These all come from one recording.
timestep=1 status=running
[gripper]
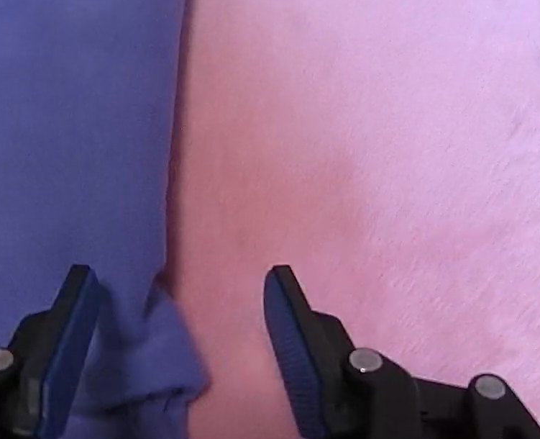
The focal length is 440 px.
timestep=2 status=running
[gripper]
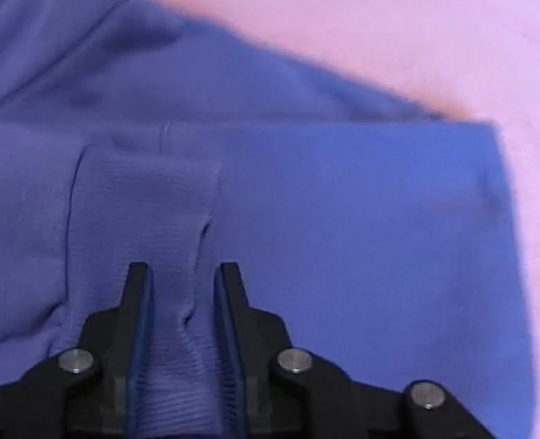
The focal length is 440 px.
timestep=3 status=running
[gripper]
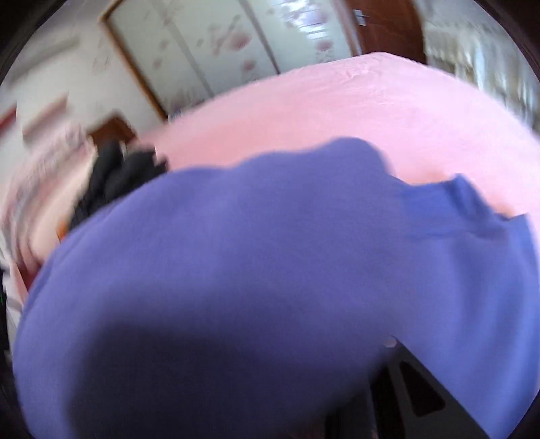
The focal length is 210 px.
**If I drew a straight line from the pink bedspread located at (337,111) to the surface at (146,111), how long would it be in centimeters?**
209.1

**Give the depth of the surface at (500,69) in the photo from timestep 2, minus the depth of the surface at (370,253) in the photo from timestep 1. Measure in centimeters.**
10.9

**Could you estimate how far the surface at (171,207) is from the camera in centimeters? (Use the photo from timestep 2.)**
14.2

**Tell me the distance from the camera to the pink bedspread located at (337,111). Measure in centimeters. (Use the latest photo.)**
30.6

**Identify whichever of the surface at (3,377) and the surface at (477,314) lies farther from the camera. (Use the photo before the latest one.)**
surface at (477,314)

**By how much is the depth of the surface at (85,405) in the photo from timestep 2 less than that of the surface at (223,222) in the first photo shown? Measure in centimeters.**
8.3

